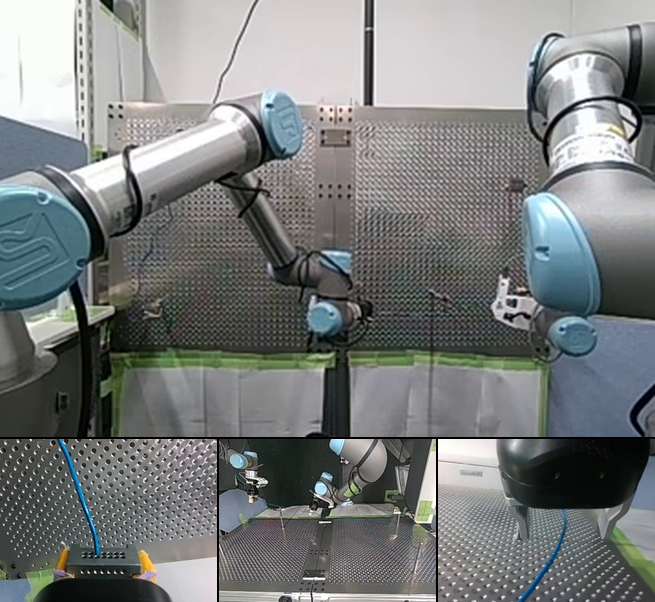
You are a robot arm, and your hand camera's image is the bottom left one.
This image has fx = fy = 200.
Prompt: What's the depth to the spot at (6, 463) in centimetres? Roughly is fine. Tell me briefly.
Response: 33 cm, roughly.

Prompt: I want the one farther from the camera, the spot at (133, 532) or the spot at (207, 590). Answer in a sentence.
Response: It's the spot at (207, 590).

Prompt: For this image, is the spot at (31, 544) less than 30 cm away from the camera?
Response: nope

